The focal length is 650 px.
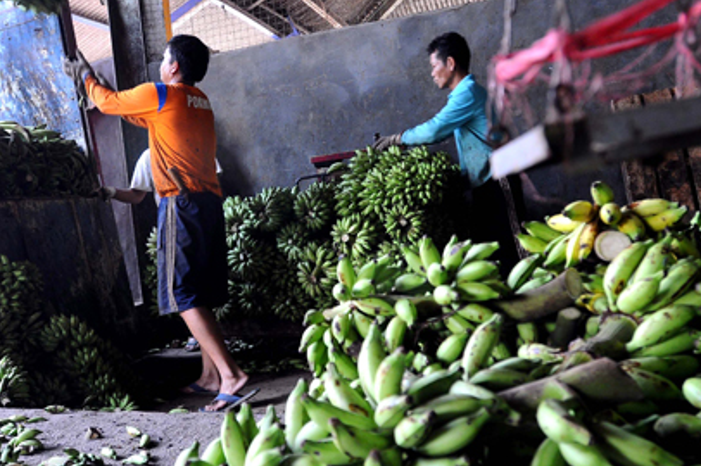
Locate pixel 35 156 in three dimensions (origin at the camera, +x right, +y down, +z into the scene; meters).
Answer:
(-2.60, -0.63, 5.29)

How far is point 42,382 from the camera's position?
14.7 feet

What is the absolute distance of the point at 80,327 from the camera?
4748 millimetres

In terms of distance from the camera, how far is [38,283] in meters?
4.84

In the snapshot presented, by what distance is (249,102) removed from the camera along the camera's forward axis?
22.9 feet

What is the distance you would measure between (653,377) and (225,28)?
1259 cm

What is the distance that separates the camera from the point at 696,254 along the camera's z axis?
169 centimetres

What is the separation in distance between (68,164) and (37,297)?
4.50ft

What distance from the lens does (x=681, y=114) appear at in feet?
2.30

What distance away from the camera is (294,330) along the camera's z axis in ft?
18.6

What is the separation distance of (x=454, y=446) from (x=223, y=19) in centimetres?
1195

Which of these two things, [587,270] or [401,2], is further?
[401,2]

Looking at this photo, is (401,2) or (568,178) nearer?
(568,178)

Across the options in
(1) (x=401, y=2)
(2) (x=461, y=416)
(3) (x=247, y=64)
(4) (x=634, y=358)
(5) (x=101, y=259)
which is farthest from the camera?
(1) (x=401, y=2)

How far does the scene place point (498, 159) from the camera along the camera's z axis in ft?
2.75

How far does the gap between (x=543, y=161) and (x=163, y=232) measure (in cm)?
404

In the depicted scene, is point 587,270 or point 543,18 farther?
point 543,18

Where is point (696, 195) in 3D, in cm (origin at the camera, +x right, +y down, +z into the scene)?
(295, -32, 564)

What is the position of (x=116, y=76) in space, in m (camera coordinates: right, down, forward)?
(-2.56, -1.71, 7.04)

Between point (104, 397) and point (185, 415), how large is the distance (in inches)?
60.2

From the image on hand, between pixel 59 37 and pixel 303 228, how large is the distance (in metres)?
2.77

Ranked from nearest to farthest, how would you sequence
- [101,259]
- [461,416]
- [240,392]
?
[461,416], [240,392], [101,259]

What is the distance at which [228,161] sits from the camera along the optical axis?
7.09 metres
